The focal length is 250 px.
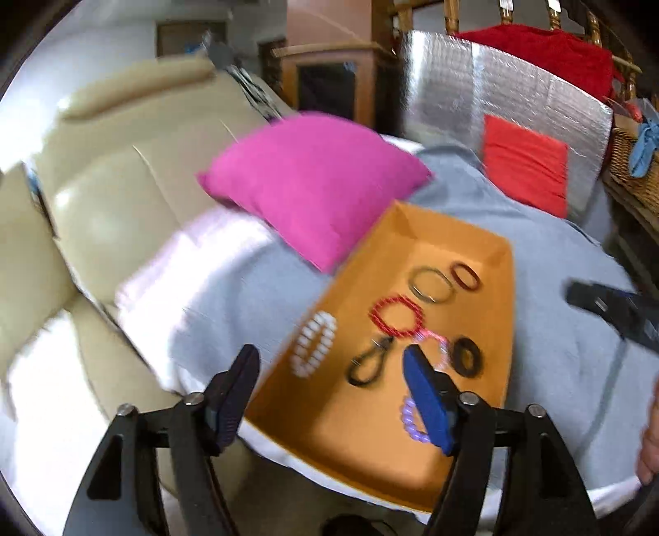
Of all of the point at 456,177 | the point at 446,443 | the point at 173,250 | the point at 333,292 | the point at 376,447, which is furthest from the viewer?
the point at 456,177

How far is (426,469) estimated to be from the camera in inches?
6.82

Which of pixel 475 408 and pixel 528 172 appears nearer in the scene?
pixel 475 408

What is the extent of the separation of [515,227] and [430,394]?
602 millimetres

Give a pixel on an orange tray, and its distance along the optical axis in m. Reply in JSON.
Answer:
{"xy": [486, 248], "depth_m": 0.340}

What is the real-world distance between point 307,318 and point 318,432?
0.363 ft

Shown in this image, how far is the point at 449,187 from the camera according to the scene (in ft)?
1.893

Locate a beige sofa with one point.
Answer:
(103, 165)

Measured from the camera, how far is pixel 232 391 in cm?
7.7

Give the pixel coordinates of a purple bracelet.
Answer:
(412, 421)

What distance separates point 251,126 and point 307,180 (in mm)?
420

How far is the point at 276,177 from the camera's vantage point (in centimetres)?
37.1

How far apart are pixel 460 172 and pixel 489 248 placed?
378 mm

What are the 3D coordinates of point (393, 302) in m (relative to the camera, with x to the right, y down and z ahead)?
(0.080, 0.025, 0.310)

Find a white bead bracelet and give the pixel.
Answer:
[314, 344]

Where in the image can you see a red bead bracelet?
(398, 316)

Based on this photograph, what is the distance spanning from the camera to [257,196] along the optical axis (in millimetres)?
378

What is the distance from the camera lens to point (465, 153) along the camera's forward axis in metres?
0.642

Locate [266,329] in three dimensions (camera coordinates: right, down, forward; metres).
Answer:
(-0.077, 0.057, 0.298)

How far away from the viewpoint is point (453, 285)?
0.325 metres

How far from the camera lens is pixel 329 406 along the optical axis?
0.738 ft

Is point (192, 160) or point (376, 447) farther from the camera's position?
point (192, 160)

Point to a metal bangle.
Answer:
(431, 285)
